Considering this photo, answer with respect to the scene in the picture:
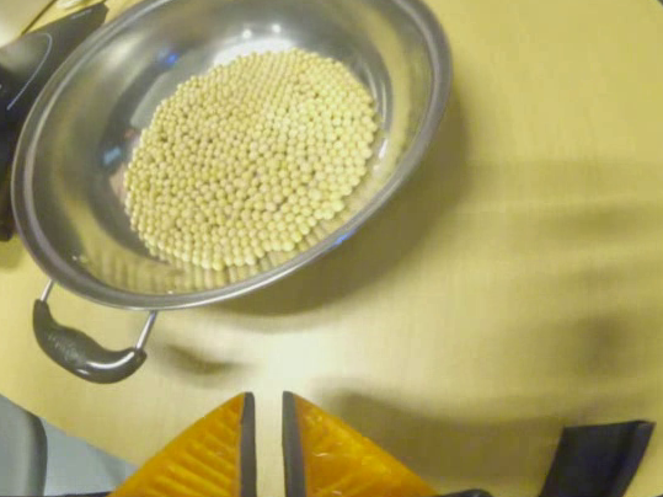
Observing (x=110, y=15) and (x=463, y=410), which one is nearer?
(x=463, y=410)

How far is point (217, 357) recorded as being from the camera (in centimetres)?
22.6

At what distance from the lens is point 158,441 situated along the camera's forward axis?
21.1cm

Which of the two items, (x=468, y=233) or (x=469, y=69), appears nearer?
(x=468, y=233)

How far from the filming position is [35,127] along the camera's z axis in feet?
0.690

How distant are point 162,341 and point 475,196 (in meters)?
0.226

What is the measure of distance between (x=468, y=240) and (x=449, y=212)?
0.023m

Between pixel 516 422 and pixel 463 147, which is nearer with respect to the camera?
pixel 516 422

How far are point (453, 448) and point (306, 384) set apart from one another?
9.6 cm

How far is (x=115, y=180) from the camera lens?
0.255 m

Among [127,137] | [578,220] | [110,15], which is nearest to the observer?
[578,220]

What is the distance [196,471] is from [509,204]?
0.228 m

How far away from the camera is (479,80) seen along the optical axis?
0.262 metres

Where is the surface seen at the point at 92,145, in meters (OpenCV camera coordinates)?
(-0.178, -0.090, 0.250)

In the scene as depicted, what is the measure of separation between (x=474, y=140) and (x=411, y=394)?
18.4 centimetres

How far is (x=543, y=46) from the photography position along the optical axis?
0.874 feet

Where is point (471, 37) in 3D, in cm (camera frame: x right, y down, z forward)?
(12.9, -20.1, 27.9)

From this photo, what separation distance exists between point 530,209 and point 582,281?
60mm

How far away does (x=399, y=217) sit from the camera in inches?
9.34

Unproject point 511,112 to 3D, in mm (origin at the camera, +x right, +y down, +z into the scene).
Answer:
(134, -108, 250)

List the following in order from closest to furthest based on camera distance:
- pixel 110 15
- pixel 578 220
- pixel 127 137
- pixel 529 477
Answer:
pixel 529 477
pixel 578 220
pixel 127 137
pixel 110 15

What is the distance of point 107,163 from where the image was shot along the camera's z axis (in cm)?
25.6

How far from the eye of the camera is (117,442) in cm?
21.3
